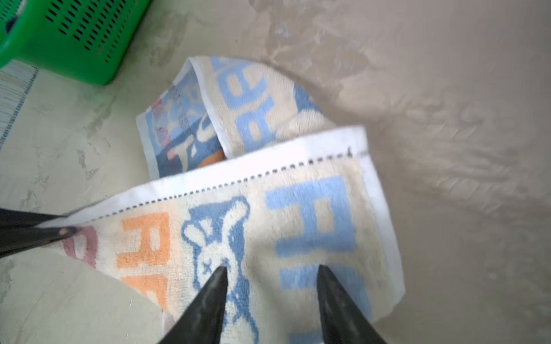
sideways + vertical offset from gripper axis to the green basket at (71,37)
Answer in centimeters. Left 23.2 centimeters, then up 11.5 centimeters
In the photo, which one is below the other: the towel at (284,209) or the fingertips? The fingertips
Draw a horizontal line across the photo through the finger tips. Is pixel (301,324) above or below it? Below
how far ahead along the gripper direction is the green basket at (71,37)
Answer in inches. 8.2 inches
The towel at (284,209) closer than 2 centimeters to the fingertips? No
